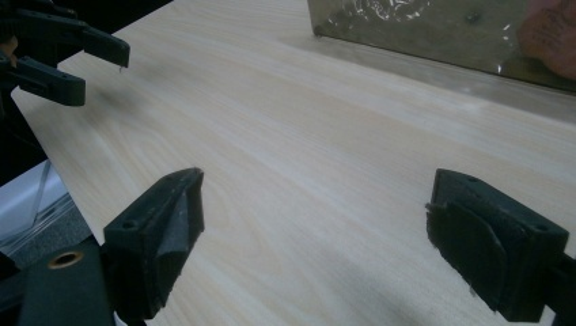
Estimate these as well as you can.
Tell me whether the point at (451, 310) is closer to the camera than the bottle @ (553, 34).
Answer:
Yep.
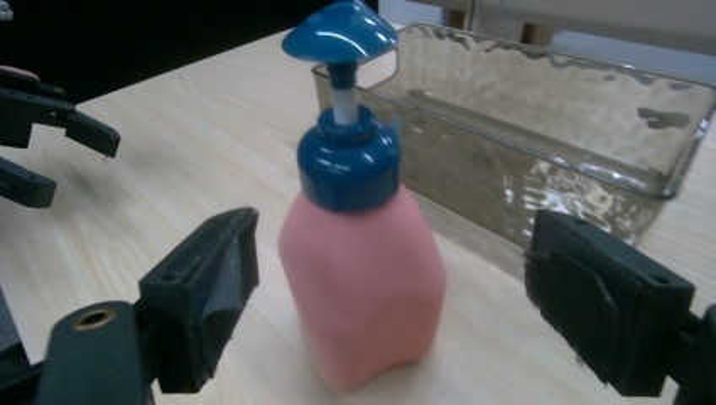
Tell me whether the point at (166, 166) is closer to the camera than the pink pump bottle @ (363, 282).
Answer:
Nope.
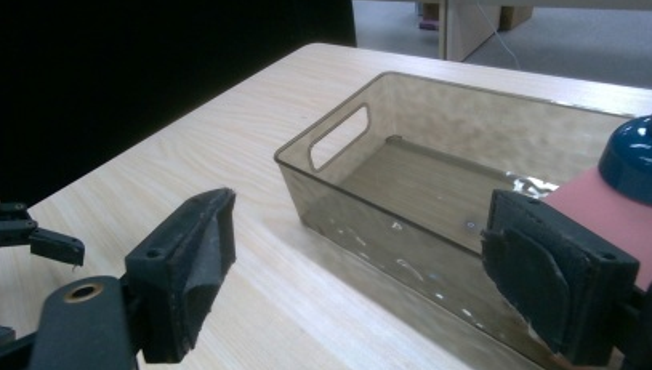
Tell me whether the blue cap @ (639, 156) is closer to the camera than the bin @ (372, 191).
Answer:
Yep.
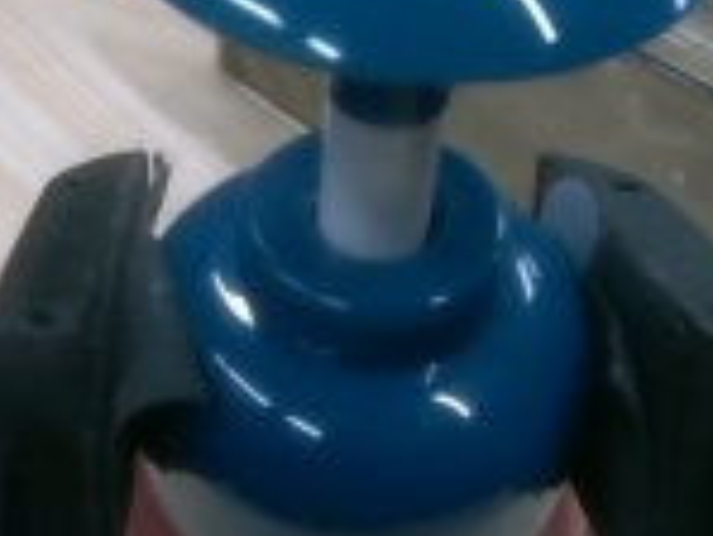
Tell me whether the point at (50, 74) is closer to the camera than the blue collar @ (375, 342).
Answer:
Nope.
